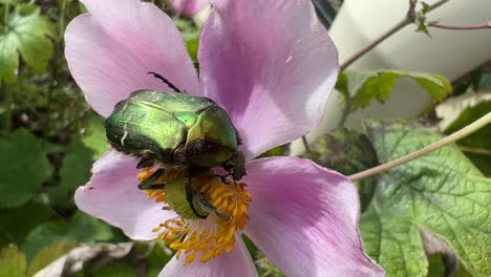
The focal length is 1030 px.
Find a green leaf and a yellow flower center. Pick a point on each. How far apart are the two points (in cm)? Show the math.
Green leaf: pixel (385, 85), depth ≈ 16.3 cm
Yellow flower center: pixel (194, 227), depth ≈ 12.9 cm
Offset in the image plane ≈ 3.5 cm
Depth offset = 16.3 − 12.9 = 3.4 cm
Straight-line distance = √(offset in the image plane² + depth offset²) = √(3.5² + 3.4²) = 4.9 cm
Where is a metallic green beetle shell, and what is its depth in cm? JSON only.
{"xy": [172, 129], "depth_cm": 11.4}
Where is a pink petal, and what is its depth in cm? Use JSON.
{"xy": [121, 197], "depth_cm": 13.8}
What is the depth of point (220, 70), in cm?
12.7
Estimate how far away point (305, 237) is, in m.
0.125
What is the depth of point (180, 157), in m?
0.114
